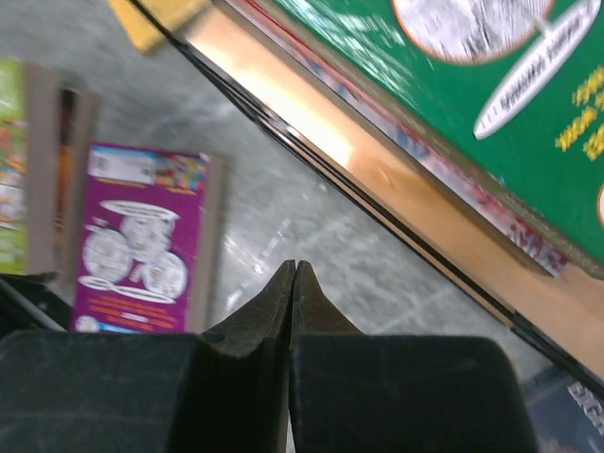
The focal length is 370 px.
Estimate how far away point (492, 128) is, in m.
0.11
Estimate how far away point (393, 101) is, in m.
0.12
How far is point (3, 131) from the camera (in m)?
0.34
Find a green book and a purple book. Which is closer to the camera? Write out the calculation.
Green book: at (494, 82), depth ≈ 10.6 cm
Purple book: at (152, 207), depth ≈ 34.2 cm
Comparison: 10.6 < 34.2
Closer to the camera: green book
